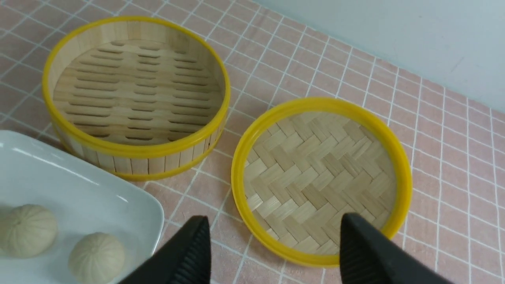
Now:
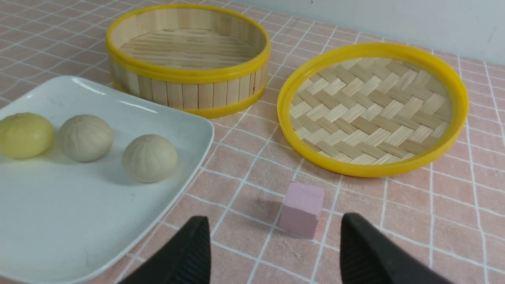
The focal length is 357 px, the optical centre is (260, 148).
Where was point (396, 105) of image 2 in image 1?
[346, 176]
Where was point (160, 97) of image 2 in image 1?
[107, 164]
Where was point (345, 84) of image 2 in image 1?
[302, 141]
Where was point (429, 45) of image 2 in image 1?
[395, 62]
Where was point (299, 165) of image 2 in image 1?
[247, 245]
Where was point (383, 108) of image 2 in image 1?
[334, 177]
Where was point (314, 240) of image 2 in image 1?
out of view
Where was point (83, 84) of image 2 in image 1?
[18, 140]
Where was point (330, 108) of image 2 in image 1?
[284, 169]
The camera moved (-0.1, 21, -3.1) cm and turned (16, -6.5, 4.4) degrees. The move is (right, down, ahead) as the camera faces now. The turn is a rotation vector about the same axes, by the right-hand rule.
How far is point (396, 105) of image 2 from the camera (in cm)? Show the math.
Same point in image 1: (346, 176)
Lens distortion: small
Corrected for the turn = (346, 176) rotated by (-16, 6.5, -4.4) degrees = (404, 275)
Parallax in y = 275 - 105 = 170 px
Pixels from centre = 275 - 148 = 127 px
Depth = (focal length * move down - pixels from centre * move ahead) / parallax = (357 * 21 - 127 * (-3.1)) / 170 = (7497 - (-393.7)) / 170 = 7890.7 / 170 = 46.4 cm
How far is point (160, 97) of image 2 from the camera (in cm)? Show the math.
Same point in image 1: (107, 164)
Lens distortion: small
Corrected for the turn = (107, 164) rotated by (-16, 6.5, -4.4) degrees = (151, 276)
Parallax in y = 276 - 97 = 179 px
Pixels from centre = 276 - 148 = 128 px
Depth = (focal length * move down - pixels from centre * move ahead) / parallax = (357 * 21 - 128 * (-3.1)) / 179 = (7497 - (-396.8)) / 179 = 7893.8 / 179 = 44.1 cm
